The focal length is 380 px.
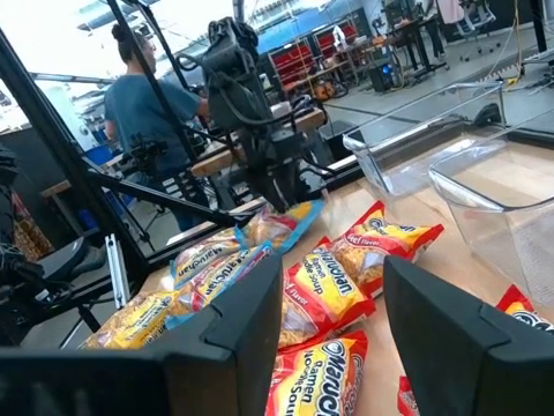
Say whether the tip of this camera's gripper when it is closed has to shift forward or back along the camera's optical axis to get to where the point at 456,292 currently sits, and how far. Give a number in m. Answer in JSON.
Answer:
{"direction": "back", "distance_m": 0.033}

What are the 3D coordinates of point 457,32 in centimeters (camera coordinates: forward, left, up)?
(451.1, -225.6, 218.2)

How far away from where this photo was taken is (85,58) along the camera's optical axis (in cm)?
423.5

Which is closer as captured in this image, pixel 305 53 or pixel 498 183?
pixel 498 183

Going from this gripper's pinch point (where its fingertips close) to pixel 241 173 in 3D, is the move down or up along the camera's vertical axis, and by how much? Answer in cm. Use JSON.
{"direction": "up", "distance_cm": 7.3}

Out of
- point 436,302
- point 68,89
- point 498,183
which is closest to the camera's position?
point 436,302

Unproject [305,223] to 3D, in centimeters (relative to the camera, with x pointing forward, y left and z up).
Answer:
(59.9, -4.6, -2.5)

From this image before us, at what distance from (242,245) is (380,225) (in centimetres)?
25.9

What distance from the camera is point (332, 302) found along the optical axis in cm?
35.7

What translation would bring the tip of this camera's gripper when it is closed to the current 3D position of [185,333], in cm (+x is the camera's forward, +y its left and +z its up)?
(-4.7, 3.2, -0.2)

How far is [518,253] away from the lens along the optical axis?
0.28m

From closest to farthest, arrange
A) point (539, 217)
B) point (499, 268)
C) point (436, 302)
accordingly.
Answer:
point (436, 302)
point (539, 217)
point (499, 268)

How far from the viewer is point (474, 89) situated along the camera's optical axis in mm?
612

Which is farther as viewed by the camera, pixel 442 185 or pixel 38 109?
pixel 38 109

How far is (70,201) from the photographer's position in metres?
3.93

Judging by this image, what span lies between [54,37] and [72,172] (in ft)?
13.90

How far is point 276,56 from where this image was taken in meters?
4.71

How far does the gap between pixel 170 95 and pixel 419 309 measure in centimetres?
269.6

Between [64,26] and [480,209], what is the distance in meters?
4.91

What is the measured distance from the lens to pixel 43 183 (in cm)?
409.4

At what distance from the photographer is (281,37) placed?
464.3 cm

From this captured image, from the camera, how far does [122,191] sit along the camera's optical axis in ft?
2.55

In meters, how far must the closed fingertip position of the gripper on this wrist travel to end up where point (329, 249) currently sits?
0.35

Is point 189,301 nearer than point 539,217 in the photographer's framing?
No

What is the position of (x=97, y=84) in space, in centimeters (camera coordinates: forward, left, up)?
(431.2, 201.1, 138.4)

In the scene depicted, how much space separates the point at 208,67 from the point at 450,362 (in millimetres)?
589

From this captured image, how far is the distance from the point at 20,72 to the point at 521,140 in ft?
2.88
